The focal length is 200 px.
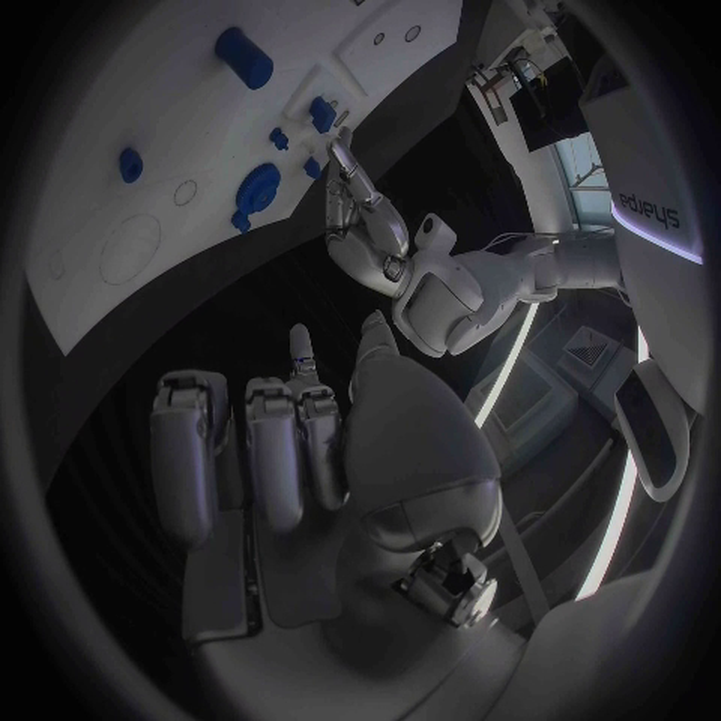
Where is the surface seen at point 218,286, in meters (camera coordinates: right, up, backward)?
(-0.259, 0.112, -0.319)

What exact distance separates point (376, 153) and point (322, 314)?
50.3 centimetres

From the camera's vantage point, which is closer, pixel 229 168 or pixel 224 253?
pixel 229 168

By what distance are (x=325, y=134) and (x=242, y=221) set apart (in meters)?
0.14

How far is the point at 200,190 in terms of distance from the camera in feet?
0.41

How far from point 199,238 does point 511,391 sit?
9.008 ft

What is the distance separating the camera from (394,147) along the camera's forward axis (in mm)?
439

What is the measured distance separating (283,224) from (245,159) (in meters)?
0.22

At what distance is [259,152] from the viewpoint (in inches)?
5.97

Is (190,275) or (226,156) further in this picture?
(190,275)

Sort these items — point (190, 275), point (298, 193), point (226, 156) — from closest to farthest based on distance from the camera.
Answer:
point (226, 156)
point (190, 275)
point (298, 193)

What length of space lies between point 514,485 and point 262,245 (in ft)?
8.45

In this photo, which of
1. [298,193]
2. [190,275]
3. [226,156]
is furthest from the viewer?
[298,193]

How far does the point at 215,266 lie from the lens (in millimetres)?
258

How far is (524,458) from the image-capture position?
1712mm

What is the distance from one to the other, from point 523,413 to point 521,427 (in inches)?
5.02

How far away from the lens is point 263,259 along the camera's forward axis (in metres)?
0.42

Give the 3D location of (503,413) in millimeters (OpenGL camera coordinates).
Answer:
(1743, -506, -1979)

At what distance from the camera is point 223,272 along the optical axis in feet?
0.98

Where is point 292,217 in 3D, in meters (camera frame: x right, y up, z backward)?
(-0.131, 0.236, -0.363)

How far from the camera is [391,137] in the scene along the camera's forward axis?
360 millimetres

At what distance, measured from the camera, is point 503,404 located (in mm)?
2000

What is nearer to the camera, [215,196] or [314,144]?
[215,196]
